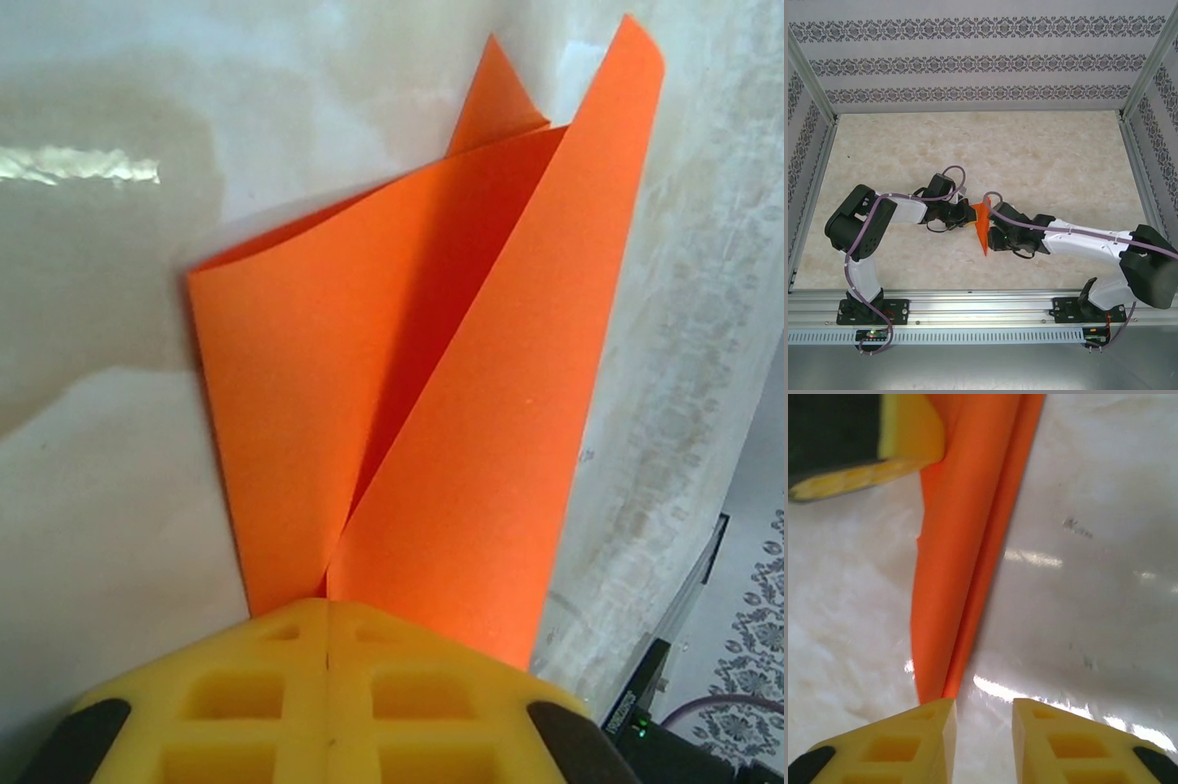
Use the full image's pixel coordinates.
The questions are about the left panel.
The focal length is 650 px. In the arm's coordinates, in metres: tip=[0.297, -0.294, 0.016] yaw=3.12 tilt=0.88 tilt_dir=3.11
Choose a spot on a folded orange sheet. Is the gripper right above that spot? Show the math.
Folded orange sheet: at (415, 425)
Spot straight below the gripper: (313, 622)
Offset right in the picture: about 0.020 m
Offset up in the picture: about 0.025 m
Picture right, in the arm's axes = (cos(yaw), sin(yaw)) = (cos(3.12), sin(3.12)) = (-1.000, 0.022)
Picture up, in the arm's axes = (-sin(yaw), cos(yaw)) = (-0.022, -1.000)
Move = offset right * picture right + offset up * picture up = 0.020 * (-1.000, 0.022) + 0.025 * (-0.022, -1.000) = (-0.021, -0.025) m
Goal = tip + move = (0.297, -0.294) + (-0.021, -0.025) = (0.276, -0.319) m
Distance to move = sqrt((-0.021)^2 + (-0.025)^2) = 0.033 m
Lined up (within 0.02 m)? 0.033 >= 0.02, so no
